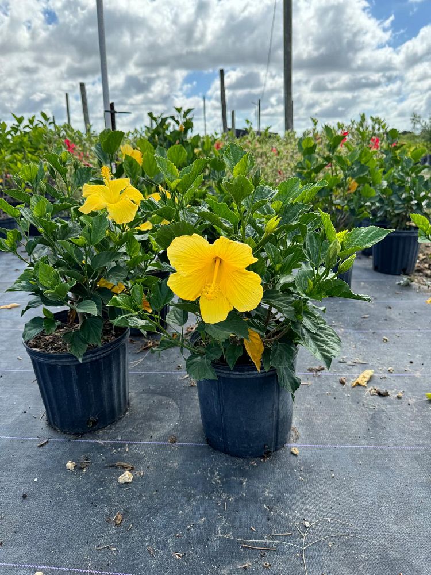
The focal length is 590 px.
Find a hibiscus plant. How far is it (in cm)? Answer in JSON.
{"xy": [248, 269], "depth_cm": 114.9}
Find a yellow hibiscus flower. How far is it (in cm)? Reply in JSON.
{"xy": [214, 276], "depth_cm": 98.5}
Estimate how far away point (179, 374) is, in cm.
175.1
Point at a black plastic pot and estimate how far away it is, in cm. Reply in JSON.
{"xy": [84, 386], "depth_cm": 144.0}
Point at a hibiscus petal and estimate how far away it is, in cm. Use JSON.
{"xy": [191, 255], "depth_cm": 96.8}
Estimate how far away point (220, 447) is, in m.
1.384
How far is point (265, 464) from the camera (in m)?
1.345
